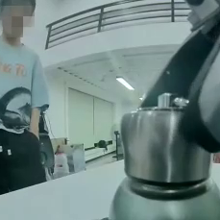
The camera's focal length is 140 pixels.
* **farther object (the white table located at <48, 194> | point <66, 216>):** The white table located at <48, 194>.
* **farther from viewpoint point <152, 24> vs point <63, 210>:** Point <152, 24>.
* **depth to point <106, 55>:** 305.8 centimeters.
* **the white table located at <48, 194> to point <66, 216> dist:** 10.9 centimeters.
